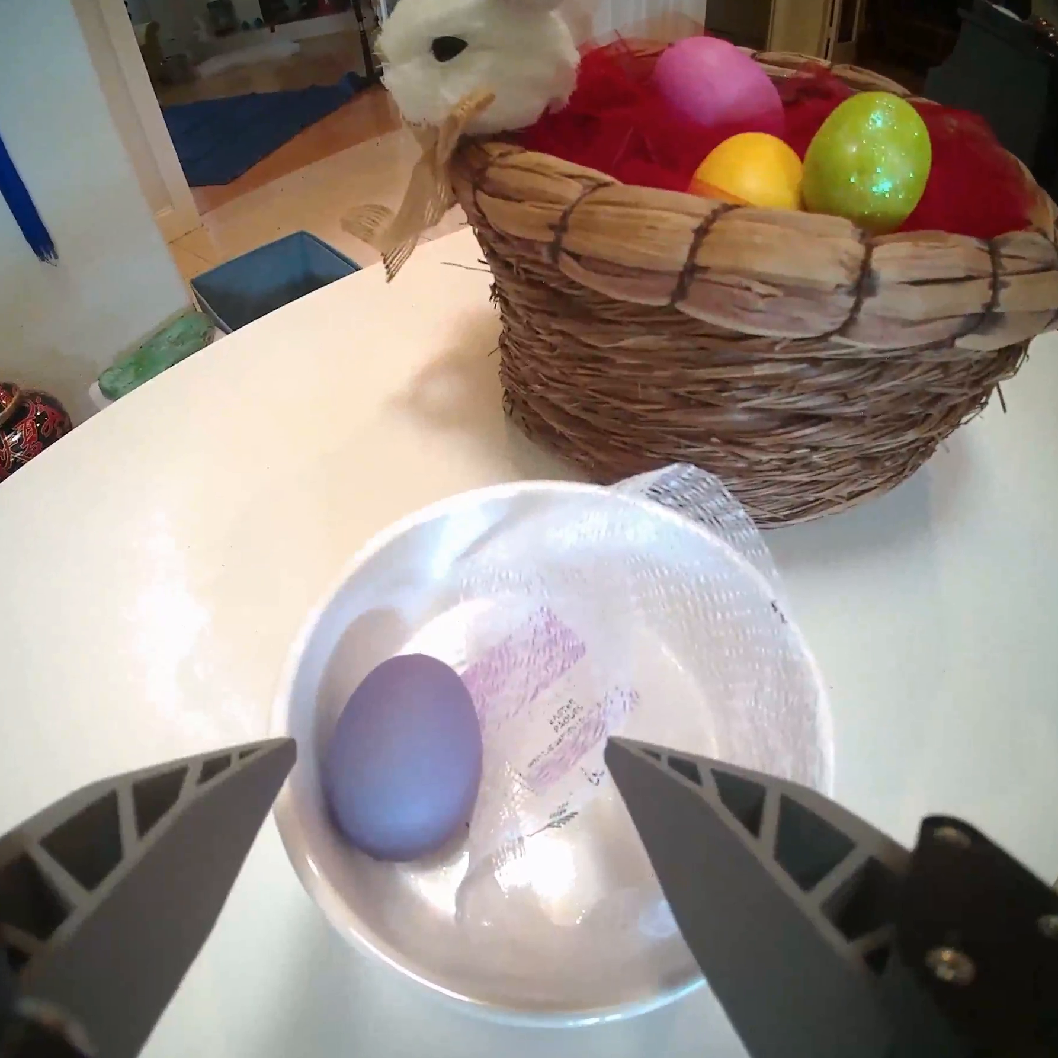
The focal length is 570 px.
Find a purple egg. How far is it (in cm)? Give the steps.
Location: (404, 744)
Edge pixels: (376, 857), (434, 659)
Apparent size = sqrt((434 - 376)^2 + (857 - 659)^2) = 206 px
True size ≈ 5.2 cm
Depth = focal length * true size / apparent size = 570 * 5.2 / 206 = 14.4 cm
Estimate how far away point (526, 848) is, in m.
0.150
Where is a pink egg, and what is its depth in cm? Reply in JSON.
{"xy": [710, 79], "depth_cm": 16.7}
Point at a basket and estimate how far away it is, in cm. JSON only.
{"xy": [800, 356], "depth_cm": 14.4}
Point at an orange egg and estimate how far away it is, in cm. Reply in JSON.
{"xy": [752, 165], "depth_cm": 14.8}
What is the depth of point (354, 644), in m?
0.168
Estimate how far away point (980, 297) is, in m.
0.116
